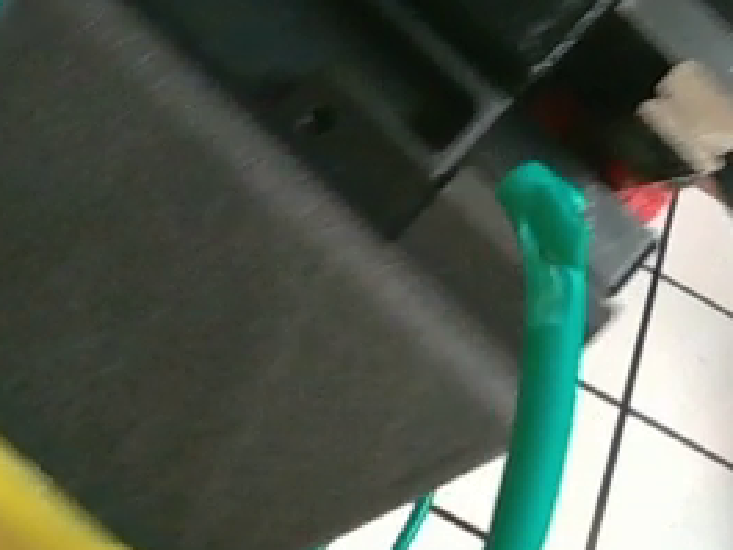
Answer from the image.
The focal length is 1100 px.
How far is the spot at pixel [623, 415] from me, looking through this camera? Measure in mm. approximately 492 mm
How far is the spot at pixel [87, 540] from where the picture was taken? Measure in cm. approximately 9.4 cm
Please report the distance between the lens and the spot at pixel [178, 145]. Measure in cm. approximately 9.2 cm
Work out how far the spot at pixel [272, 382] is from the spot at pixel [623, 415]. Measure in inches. approximately 16.5 in
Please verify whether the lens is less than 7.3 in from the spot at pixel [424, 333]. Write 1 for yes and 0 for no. 1
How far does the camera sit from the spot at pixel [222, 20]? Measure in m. approximately 0.099 m
